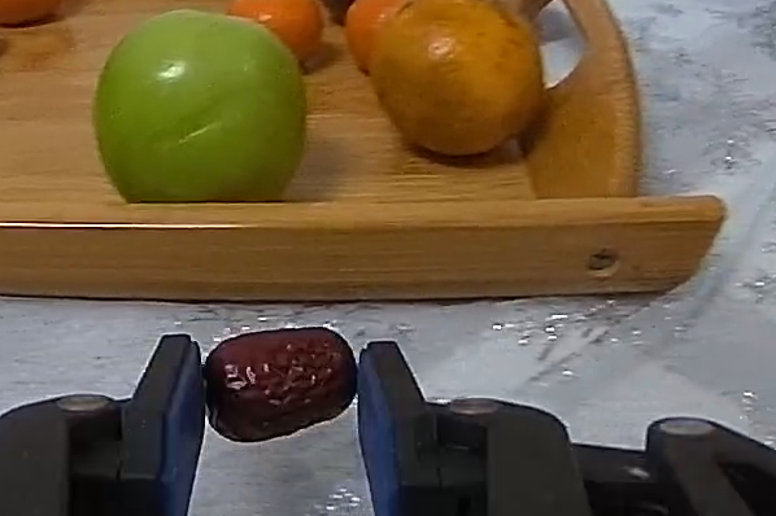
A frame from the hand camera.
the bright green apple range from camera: 10 in
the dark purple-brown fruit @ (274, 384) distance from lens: 5 in
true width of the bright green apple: 2 in
